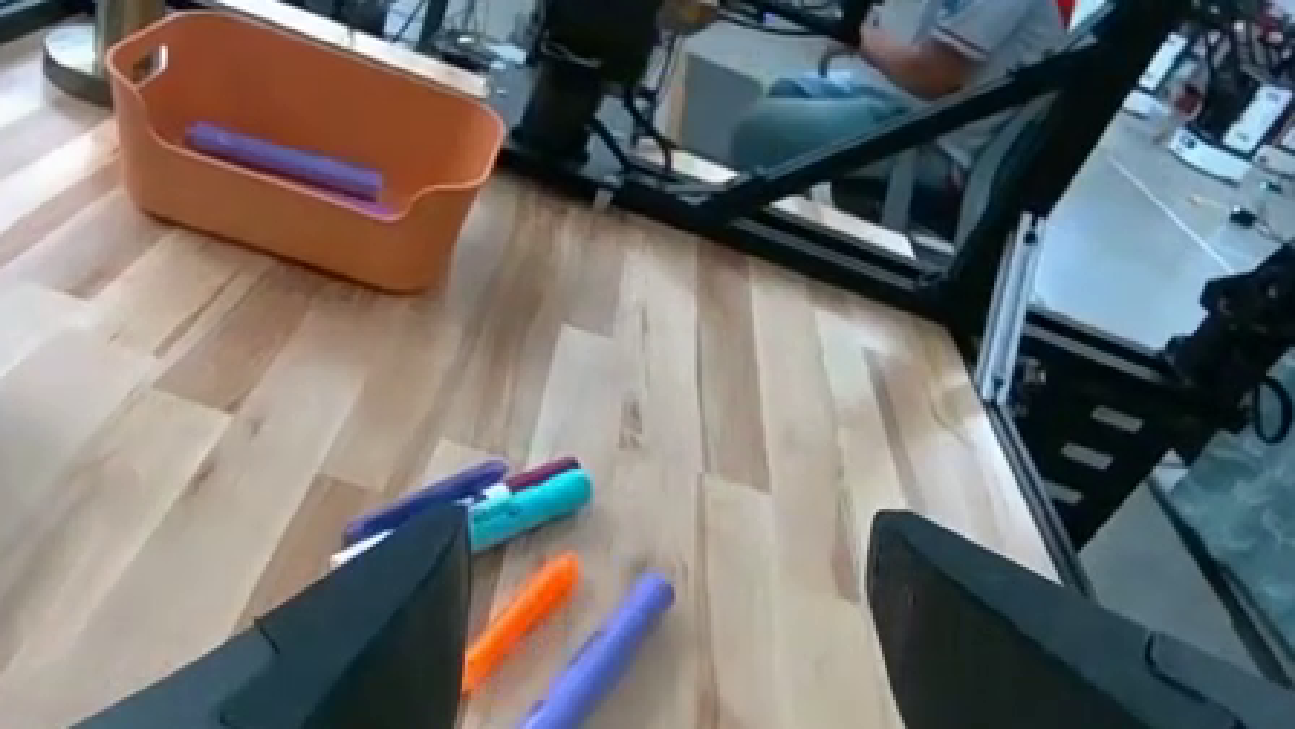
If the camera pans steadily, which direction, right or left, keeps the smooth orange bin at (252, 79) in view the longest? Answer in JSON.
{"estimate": "left"}
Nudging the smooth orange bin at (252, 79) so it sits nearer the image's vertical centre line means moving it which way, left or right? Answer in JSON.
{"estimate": "right"}
